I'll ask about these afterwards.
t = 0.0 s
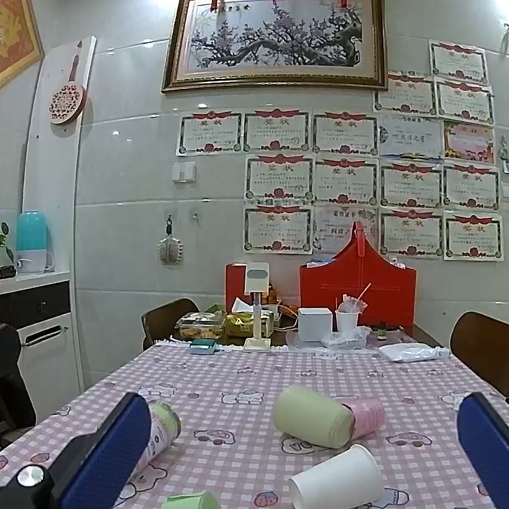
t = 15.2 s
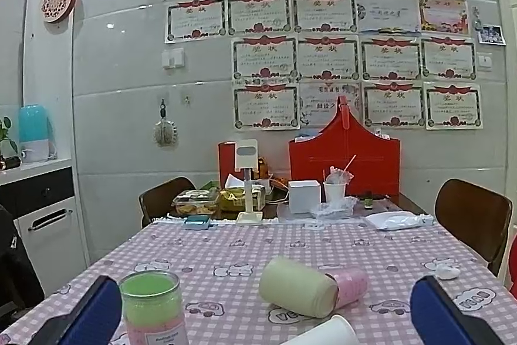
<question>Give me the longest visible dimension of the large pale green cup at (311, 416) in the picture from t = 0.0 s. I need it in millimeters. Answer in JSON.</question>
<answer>{"value_mm": 122}</answer>
